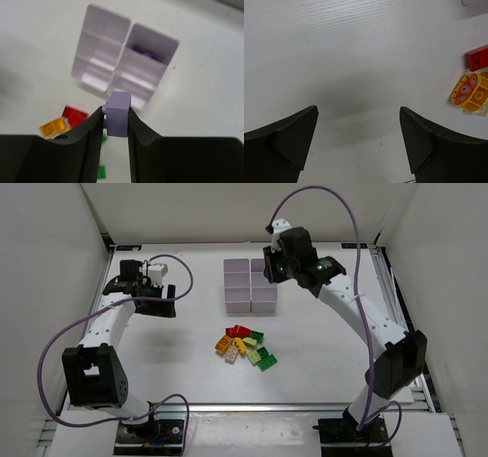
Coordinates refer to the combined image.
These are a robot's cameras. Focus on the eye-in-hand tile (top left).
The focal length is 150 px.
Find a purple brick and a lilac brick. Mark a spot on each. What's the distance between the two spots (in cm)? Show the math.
Purple brick: at (144, 52), depth ~ 38.0 cm
Lilac brick: at (117, 116), depth ~ 13.0 cm
Difference across the image ~ 13.8 cm
Depth difference = 38.0 - 13.0 = 25.0 cm
Total distance = sqrt(difference across the image**2 + depth difference**2) = sqrt(13.8**2 + 25.0**2) = 28.6 cm
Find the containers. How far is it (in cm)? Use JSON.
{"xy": [122, 53], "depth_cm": 30.1}
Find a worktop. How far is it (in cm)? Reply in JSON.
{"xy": [198, 99], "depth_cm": 38.8}
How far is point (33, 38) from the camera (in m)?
0.431
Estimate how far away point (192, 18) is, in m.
0.404
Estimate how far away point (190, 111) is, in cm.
38.7
